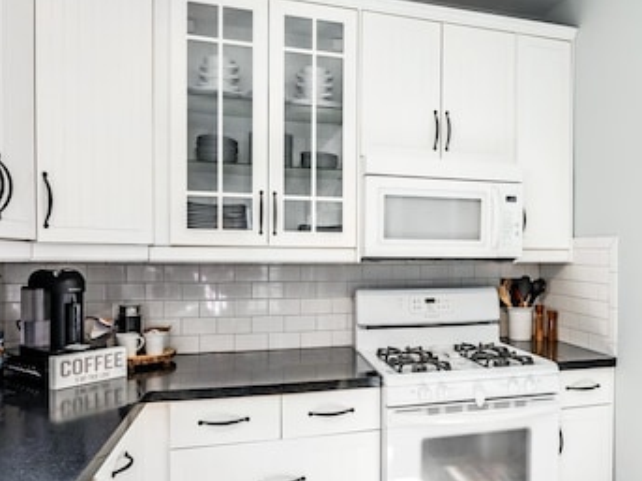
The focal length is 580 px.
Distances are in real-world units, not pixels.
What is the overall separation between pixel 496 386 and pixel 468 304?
67cm

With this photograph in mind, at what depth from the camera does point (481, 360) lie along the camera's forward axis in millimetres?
2301

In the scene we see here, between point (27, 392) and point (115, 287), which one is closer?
point (27, 392)

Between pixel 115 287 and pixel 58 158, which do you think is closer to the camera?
pixel 58 158

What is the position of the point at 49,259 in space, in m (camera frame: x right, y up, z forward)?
(-0.88, -0.07, 2.09)

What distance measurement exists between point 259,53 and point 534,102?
127 centimetres

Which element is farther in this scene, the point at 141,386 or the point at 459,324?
the point at 459,324

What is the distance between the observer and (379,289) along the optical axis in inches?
110

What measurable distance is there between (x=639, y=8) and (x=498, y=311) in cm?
149

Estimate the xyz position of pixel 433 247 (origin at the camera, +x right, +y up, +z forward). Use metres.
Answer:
(0.49, -0.03, 2.44)

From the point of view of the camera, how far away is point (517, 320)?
2.85 m

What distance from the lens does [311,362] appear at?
8.02 ft

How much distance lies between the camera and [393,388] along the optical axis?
2.09 m

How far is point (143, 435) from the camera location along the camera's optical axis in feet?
6.63

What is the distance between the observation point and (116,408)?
185 cm

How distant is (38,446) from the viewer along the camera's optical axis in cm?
154

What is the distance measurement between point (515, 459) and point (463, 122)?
148 centimetres

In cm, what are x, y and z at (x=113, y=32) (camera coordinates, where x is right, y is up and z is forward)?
(-72, 74, 226)

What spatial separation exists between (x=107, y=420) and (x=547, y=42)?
2.41m

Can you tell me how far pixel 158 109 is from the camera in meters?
2.36

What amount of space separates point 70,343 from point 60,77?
0.92 m
